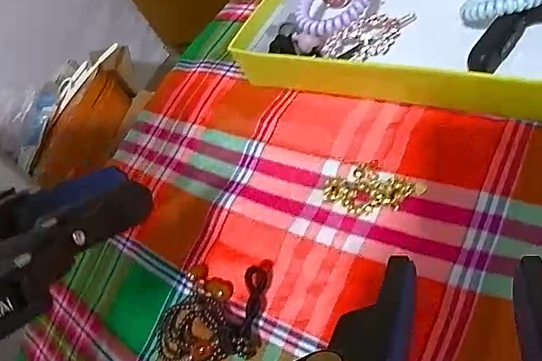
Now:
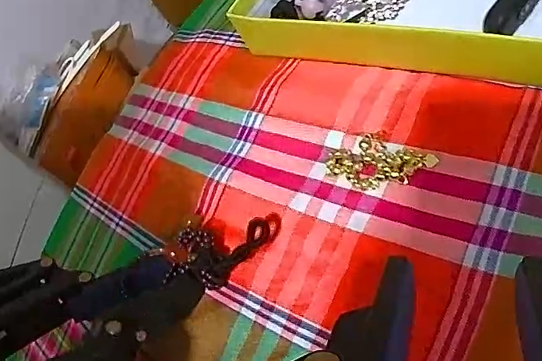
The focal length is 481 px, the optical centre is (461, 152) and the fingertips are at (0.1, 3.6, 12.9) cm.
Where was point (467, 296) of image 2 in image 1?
[452, 313]
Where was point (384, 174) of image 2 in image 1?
[377, 201]
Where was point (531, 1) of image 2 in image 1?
[512, 37]
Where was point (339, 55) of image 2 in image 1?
[334, 88]
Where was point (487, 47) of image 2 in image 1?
[472, 83]
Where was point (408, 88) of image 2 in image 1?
[399, 120]
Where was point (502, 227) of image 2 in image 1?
[485, 249]
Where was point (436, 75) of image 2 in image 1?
[425, 108]
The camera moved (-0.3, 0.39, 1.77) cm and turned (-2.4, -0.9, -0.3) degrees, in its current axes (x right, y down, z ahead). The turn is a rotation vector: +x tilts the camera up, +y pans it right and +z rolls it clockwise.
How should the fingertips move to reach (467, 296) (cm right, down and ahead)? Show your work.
In image 1: (452, 313)
Lens distortion: small
Corrected for the turn = (452, 313) rotated by (2.4, 0.9, 0.3) degrees = (459, 291)
Parallax in x = 459 - 467 = -8 px, too small to triangulate
Estimated depth: about 16.5 cm
Right of the camera: about 0.2 cm
Down from the camera: about 5.1 cm
Offset = (right, down, depth) - fingertips = (0.2, 5.1, 16.5) - (0.1, 3.6, 12.9) = (0.1, 1.5, 3.6) cm
Between the fingers? no
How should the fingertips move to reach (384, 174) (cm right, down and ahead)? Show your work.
In image 1: (377, 201)
Lens distortion: small
Corrected for the turn = (377, 201) rotated by (2.4, 0.9, 0.3) degrees = (385, 180)
Parallax in y = 180 - 174 = 6 px, too small to triangulate
Estimated depth: about 20.1 cm
Right of the camera = (x - centre x) * depth / focal length = (384 - 461) * 20.1 / 481 = -3.2 cm
Down from the camera = (y - centre y) * depth / focal length = (174 - 152) * 20.1 / 481 = 0.9 cm
Offset = (right, down, depth) - fingertips = (-3.2, 0.9, 20.1) - (0.1, 3.6, 12.9) = (-3.3, -2.7, 7.2) cm
Between the fingers? no
